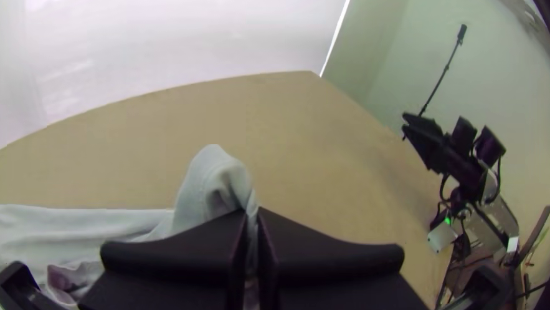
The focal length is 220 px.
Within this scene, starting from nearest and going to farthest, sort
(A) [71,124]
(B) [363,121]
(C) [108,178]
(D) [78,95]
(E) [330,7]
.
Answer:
(C) [108,178], (A) [71,124], (D) [78,95], (B) [363,121], (E) [330,7]

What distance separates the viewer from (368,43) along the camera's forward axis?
4.079ft

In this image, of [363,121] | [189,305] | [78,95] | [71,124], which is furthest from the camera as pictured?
[363,121]

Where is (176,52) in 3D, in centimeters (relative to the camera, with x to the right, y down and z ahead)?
(-28.0, -30.5, 53.0)

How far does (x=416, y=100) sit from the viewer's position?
156.1 centimetres

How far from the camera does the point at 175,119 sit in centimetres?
40.3

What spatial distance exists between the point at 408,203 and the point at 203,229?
1.675 feet

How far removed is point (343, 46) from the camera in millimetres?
1091

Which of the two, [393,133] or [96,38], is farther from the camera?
[393,133]

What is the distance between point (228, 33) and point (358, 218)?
25.07 inches

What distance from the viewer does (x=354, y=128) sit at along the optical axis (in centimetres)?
58.4

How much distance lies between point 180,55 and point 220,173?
0.603 m

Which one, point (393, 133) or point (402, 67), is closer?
point (393, 133)

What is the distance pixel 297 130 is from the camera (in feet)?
1.610

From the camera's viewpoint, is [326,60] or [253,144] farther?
[326,60]

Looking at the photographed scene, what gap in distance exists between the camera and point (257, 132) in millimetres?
444

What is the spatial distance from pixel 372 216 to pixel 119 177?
1.476ft

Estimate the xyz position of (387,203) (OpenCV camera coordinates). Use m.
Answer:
(0.243, 0.102, 0.409)

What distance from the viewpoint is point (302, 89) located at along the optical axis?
66.5cm

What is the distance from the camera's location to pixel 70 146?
0.874 ft

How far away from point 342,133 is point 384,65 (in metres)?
1.559

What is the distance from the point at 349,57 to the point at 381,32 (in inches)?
17.21

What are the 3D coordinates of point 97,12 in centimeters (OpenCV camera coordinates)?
(-40.3, -34.4, 28.7)
